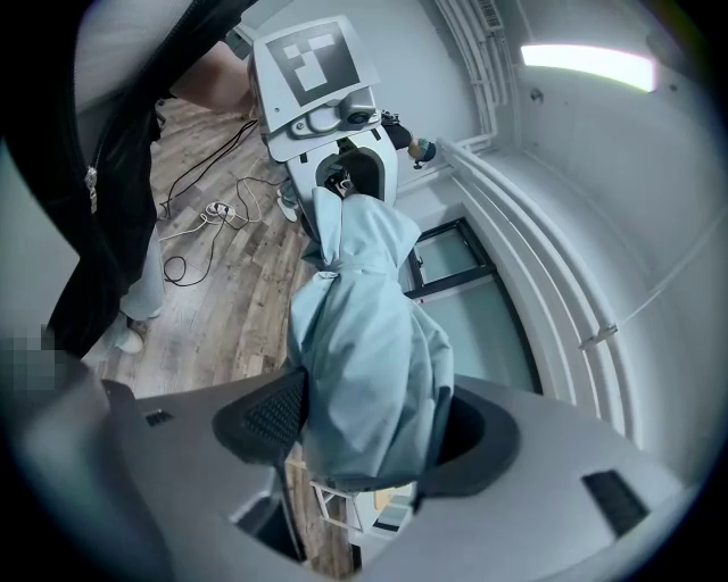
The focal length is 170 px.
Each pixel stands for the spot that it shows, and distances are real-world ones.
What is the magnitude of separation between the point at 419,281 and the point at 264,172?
219.5 centimetres

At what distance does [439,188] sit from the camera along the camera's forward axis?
225.8 centimetres

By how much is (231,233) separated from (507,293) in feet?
8.407

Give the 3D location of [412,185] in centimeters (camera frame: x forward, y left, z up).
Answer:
(234.2, -72.7, 154.4)

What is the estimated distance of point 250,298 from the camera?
1.068m

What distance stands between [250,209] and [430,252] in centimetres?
215.9

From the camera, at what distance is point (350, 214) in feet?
0.415

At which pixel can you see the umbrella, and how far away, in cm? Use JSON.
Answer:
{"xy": [364, 354], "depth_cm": 8.2}

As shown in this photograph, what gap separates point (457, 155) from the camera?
5.586 ft

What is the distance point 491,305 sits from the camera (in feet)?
5.120

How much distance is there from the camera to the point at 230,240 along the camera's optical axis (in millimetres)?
1026

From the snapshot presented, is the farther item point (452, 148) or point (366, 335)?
point (452, 148)

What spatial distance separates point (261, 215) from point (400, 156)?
209.9 centimetres

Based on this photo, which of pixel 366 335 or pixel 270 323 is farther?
pixel 270 323

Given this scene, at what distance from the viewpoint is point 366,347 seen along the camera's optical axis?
3.28 inches

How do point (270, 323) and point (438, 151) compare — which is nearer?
point (270, 323)

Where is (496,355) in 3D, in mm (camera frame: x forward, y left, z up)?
(1331, -1261, -659)

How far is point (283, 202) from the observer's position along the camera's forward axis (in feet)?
5.146
